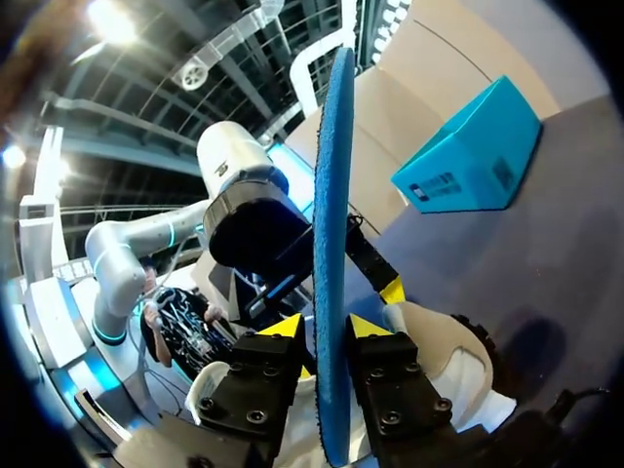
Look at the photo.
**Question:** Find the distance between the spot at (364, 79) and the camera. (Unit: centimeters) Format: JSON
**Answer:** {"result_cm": 168.7}

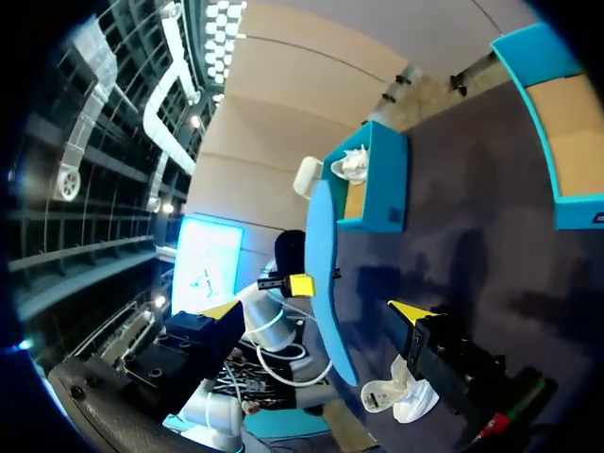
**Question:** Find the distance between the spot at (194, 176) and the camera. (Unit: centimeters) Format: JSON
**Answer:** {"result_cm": 176.7}

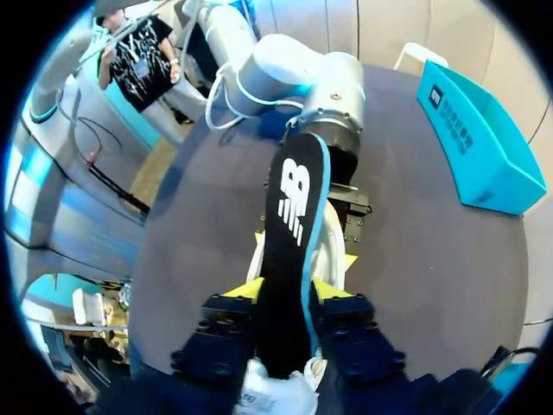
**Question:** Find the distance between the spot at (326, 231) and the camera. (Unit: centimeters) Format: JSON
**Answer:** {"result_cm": 15.5}

